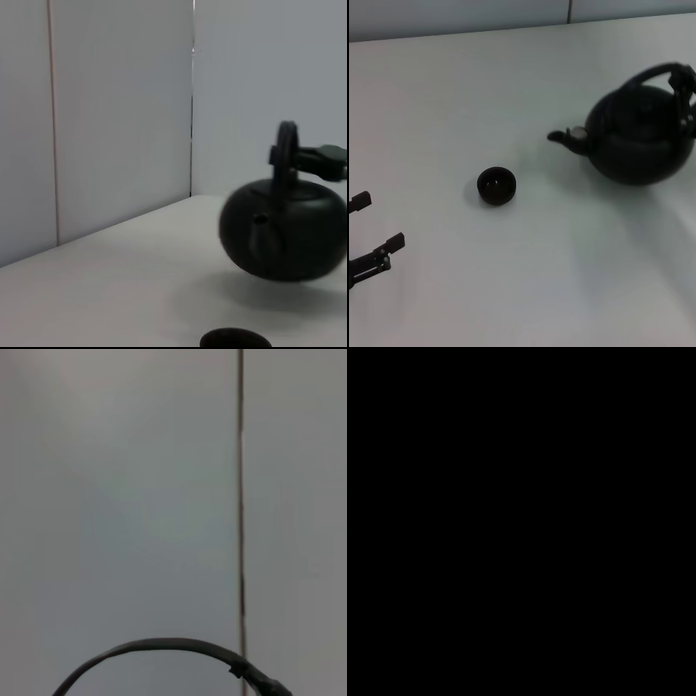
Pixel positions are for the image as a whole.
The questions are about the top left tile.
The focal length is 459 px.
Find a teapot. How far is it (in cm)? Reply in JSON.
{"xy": [286, 229], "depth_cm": 40.0}
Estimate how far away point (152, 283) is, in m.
0.516
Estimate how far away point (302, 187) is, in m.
0.421
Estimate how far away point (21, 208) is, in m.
0.587
